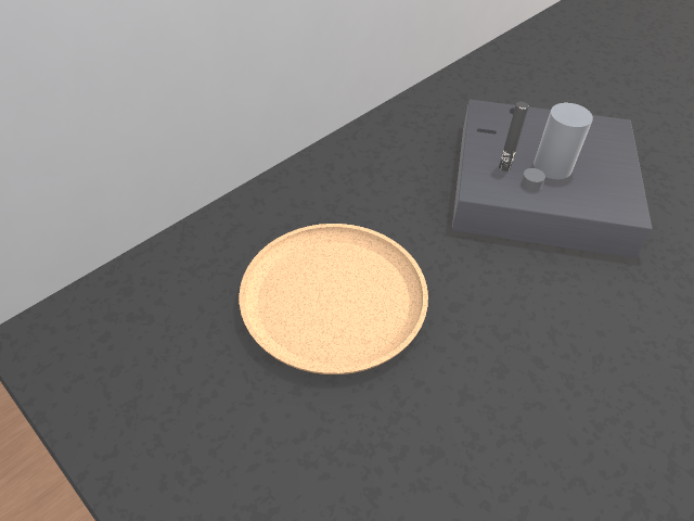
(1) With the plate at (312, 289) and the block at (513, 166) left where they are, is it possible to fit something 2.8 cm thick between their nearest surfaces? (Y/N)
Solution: Y
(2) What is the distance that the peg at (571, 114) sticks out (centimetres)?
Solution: approximately 5.2 cm
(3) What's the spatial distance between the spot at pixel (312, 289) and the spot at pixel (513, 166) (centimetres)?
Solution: approximately 19.8 cm
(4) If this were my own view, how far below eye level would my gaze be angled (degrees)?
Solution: approximately 49°
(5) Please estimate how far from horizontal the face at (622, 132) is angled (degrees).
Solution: approximately 0°
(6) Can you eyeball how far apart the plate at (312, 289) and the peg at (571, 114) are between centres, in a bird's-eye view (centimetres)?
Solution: approximately 21.5 cm
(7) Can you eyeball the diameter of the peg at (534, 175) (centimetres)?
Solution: approximately 1.7 cm
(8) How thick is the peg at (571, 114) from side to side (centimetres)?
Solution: approximately 3.2 cm
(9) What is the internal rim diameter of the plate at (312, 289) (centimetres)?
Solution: approximately 13.0 cm
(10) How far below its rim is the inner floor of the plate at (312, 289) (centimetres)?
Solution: approximately 0.8 cm
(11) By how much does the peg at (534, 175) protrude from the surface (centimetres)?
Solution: approximately 1.0 cm
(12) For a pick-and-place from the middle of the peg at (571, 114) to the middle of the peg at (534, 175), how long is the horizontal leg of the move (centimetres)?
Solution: approximately 3.2 cm
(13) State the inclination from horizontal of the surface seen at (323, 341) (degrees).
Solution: approximately 0°
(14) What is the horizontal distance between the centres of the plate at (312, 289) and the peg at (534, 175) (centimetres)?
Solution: approximately 18.3 cm
